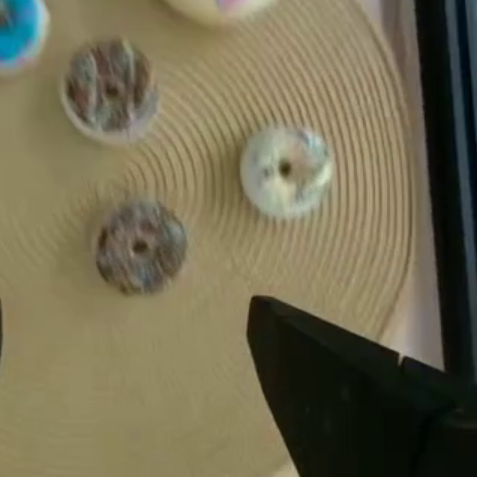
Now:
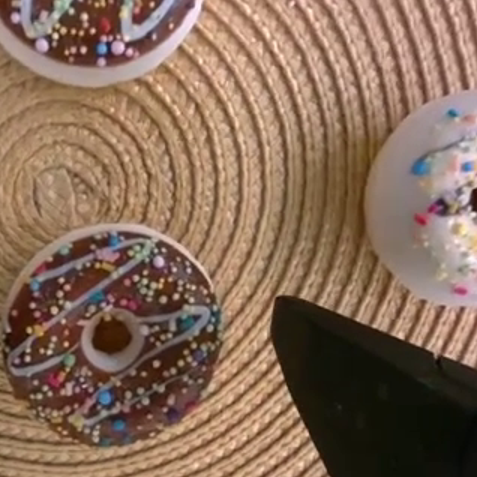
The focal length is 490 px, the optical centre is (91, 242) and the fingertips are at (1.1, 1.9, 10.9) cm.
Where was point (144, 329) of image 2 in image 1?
[153, 240]
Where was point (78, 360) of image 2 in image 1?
[129, 255]
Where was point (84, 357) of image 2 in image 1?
[130, 255]
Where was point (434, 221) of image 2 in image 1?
[265, 178]
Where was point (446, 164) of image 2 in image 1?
[265, 155]
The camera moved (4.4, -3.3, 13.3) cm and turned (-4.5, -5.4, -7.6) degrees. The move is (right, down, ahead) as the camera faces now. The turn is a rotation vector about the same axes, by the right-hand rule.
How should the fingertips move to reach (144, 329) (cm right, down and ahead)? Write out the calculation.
Match in image 1: (153, 240)
Lens distortion: small
Corrected for the turn = (153, 240) rotated by (4.5, 5.4, 7.6) degrees = (203, 213)
Parallax in y = 213 - 329 = -116 px
Pixels from centre = 213 - 242 = -29 px
Depth = (focal length · move down - pixels from centre · move ahead) / parallax = (490 · (-3.3) - (-29) · 13.3) / (-116) = (-1617 - (-385.7)) / (-116) = -1231.3 / (-116) = 10.6 cm
Right of the camera = (x - centre x) · depth / focal length = (144 - 91) · 10.6 / 490 = 1.1 cm
Down from the camera = (y - centre y) · depth / focal length = (329 - 242) · 10.6 / 490 = 1.9 cm
Offset = (right, down, depth) - fingertips = (1.1, 1.9, 10.6) - (1.1, 1.9, 10.9) = (0.0, 0.0, -0.3) cm
Would closing now pinch that exact spot? yes
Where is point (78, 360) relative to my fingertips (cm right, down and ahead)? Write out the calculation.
Match in image 1: (129, 255)
Lens distortion: small
Corrected for the turn = (129, 255) rotated by (4.5, 5.4, 7.6) degrees = (176, 225)
Parallax in y = 225 - 360 = -135 px
Pixels from centre = 225 - 242 = -17 px
Depth = (focal length · move down - pixels from centre · move ahead) / parallax = (490 · (-3.3) - (-17) · 13.3) / (-135) = (-1617 - (-226.1)) / (-135) = -1390.9 / (-135) = 10.3 cm
Right of the camera = (x - centre x) · depth / focal length = (78 - 91) · 10.3 / 490 = -0.3 cm
Down from the camera = (y - centre y) · depth / focal length = (360 - 242) · 10.3 / 490 = 2.5 cm
Offset = (right, down, depth) - fingertips = (-0.3, 2.5, 10.3) - (1.1, 1.9, 10.9) = (-1.4, 0.6, -0.6) cm
Would closing now pinch that exact spot? yes
